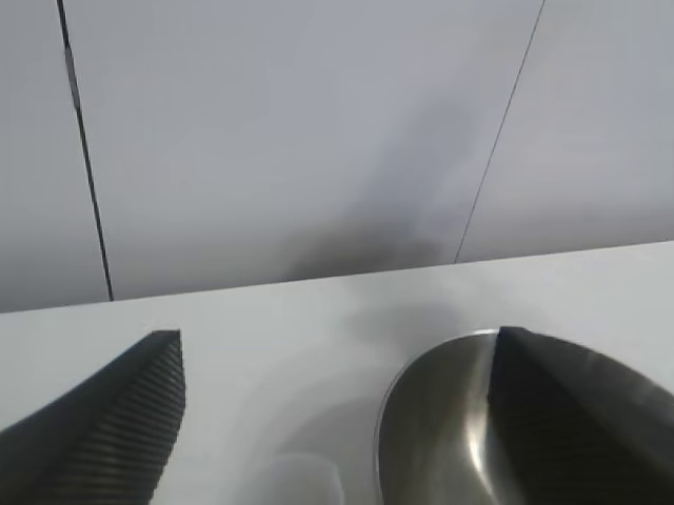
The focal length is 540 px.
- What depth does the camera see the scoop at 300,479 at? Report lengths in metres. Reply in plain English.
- Around 0.354 m.
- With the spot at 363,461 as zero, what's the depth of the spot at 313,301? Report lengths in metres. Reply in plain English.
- Around 0.122 m, I think.
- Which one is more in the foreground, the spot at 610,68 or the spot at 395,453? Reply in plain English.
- Pretty sure it's the spot at 395,453.
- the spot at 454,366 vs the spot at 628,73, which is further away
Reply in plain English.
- My answer is the spot at 628,73.
